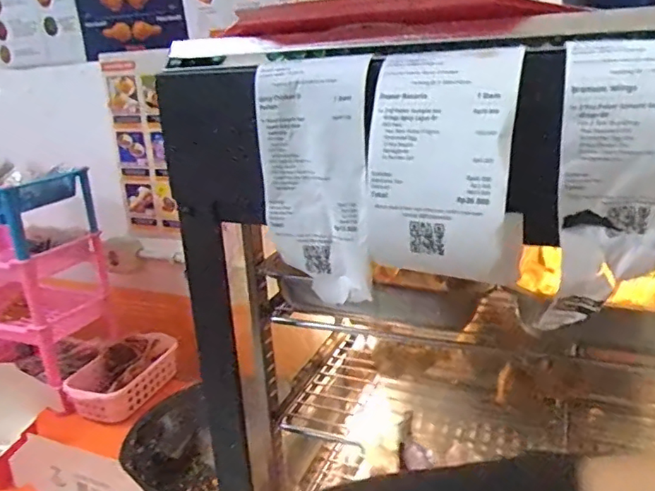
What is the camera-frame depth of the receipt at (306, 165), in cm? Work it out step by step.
Edges: (321, 58), (322, 301)
Physical size across the view: about 16.5 cm
Size in pixels = sqrt((322 - 321)^2 + (301 - 58)^2) = 243 px
Focal length: about 550 px
Distance = focal length * physical size / size in pixels = 550 * 16.5 / 243 = 37.3 cm
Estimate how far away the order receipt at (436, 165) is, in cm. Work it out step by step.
Edges: (446, 51), (445, 276)
Physical size across the view: about 13.1 cm
Size in pixels = sqrt((446 - 445)^2 + (276 - 51)^2) = 225 px
Distance = focal length * physical size / size in pixels = 550 * 13.1 / 225 = 32.0 cm
